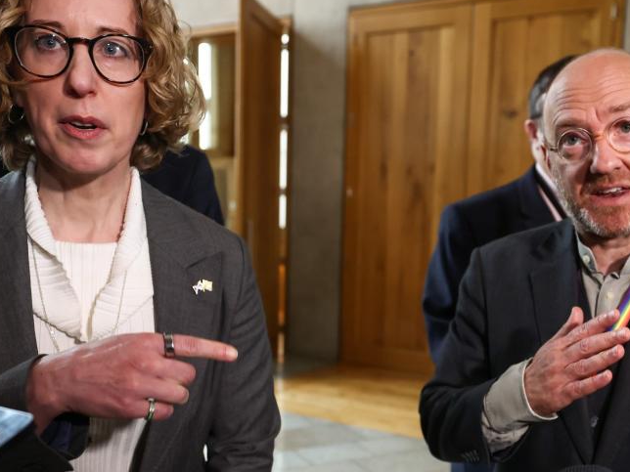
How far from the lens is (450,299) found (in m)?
2.19

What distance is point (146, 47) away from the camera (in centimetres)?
114

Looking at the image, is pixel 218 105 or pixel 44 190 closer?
pixel 44 190

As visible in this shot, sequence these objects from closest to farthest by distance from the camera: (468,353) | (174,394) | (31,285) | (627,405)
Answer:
1. (174,394)
2. (31,285)
3. (627,405)
4. (468,353)

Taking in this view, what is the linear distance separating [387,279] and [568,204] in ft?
12.1

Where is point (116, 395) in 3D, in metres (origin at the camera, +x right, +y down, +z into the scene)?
(-0.28, 0.22, 0.82)

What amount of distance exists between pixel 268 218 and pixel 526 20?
256 centimetres

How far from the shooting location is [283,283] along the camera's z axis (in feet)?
18.3

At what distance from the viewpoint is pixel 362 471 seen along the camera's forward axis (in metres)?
3.31

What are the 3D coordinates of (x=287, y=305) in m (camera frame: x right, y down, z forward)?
(-0.26, 0.65, 5.56)

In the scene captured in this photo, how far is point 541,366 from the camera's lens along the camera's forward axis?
117cm

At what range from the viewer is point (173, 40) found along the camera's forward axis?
1207 mm

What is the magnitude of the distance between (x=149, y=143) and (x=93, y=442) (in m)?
0.65

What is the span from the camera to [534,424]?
138 centimetres

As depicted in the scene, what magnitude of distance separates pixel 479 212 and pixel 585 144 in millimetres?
808

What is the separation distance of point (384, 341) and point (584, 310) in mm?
3800

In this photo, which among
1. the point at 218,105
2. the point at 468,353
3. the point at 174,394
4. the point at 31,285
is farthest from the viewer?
the point at 218,105

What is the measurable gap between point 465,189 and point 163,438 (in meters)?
4.03

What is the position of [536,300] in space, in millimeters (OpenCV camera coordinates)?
(543, 158, 1468)

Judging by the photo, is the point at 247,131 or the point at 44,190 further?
the point at 247,131

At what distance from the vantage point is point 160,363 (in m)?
0.82

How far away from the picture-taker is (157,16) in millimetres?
1142

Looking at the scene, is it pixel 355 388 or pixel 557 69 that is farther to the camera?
pixel 355 388
